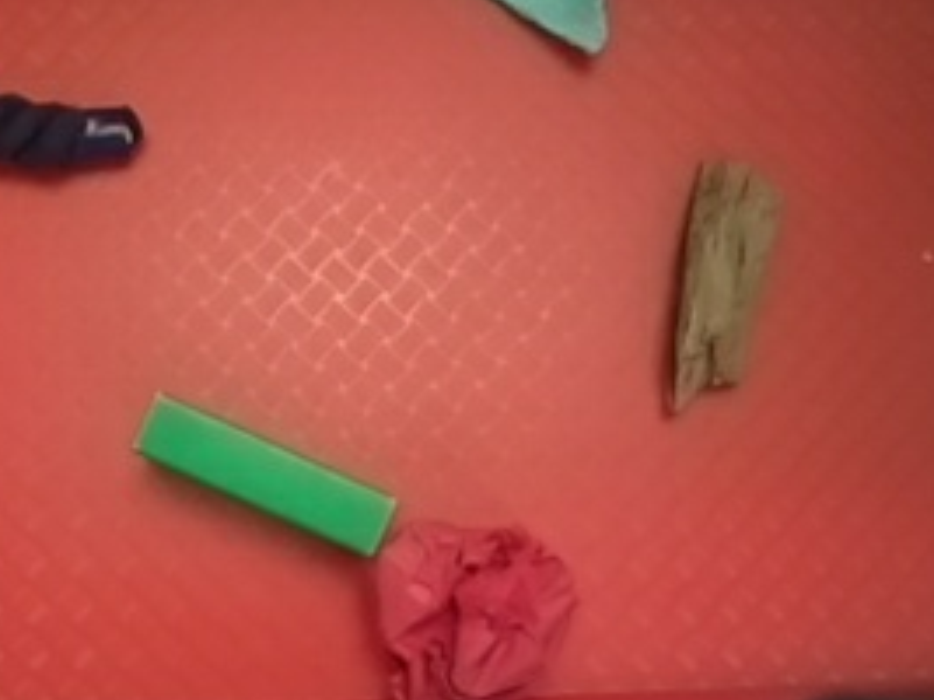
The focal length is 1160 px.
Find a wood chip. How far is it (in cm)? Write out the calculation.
Position in the image: (732, 201)
Edges: (709, 388), (741, 166)
Apparent size = sqrt((741 - 709)^2 + (388 - 166)^2) = 224 px
True size ≈ 5.7 cm
Distance = focal length * true size / apparent size = 1160 * 5.7 / 224 = 29.5 cm
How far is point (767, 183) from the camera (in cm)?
29.3
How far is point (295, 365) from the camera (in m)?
0.294
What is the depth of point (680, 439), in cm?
29.6
